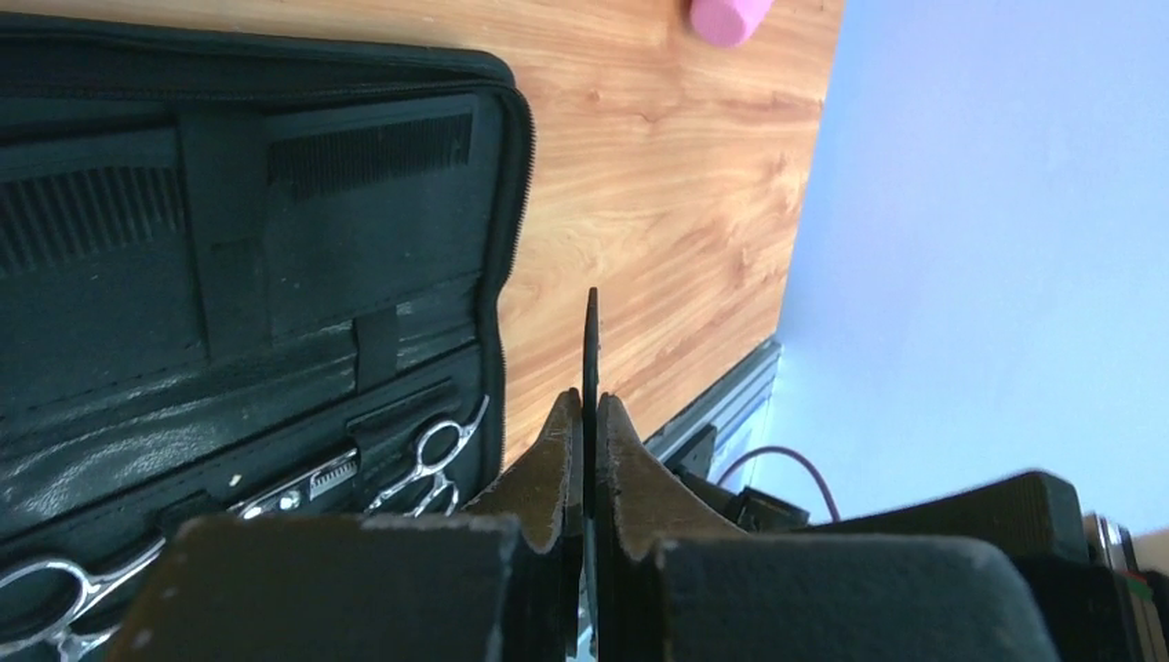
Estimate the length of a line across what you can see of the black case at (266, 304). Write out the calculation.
Real size ≈ 13.8 cm
Endpoints: (266, 37), (266, 483)
Apparent size = 483 - 37 = 446 px
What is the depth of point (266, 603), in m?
0.031
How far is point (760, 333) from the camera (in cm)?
66.6
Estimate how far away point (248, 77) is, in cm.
14.9
